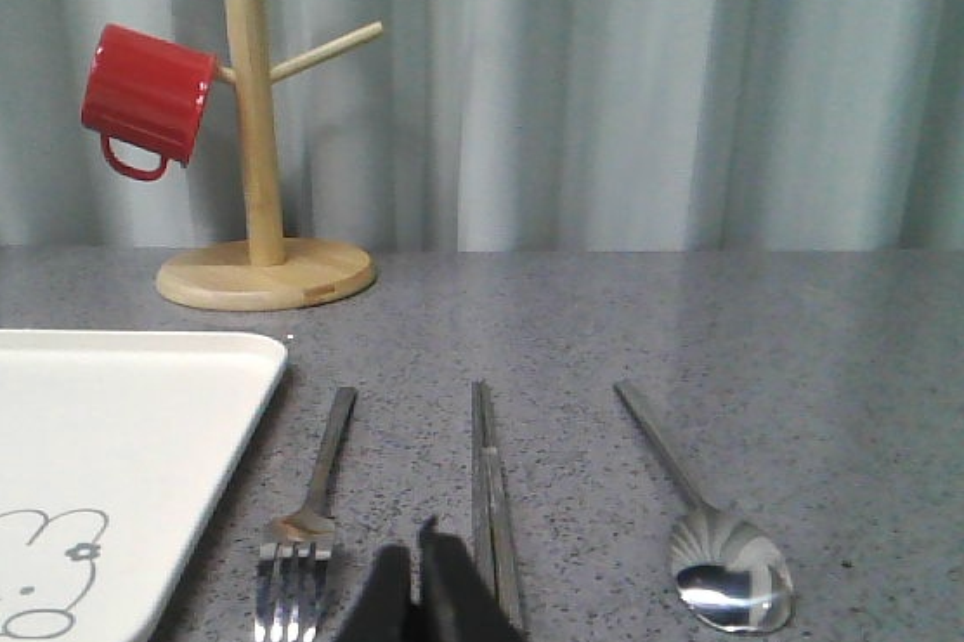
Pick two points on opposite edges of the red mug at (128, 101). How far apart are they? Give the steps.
Actual size ≈ 6.7 cm
Edge pixels: (85, 89), (198, 123)
Size in the image = √((198 - 85)² + (123 - 89)²) = 118 px
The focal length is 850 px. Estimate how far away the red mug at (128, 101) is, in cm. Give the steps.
Distance from the camera = focal length × actual size / size in the image = 850 × 6.7 / 118 = 48.3 cm
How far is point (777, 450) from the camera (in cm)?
36.0
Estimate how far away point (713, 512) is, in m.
0.304
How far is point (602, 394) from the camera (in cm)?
41.4
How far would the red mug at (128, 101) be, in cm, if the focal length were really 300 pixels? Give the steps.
Distance from the camera = focal length × actual size / size in the image = 300 × 6.7 / 118 = 17.0 cm
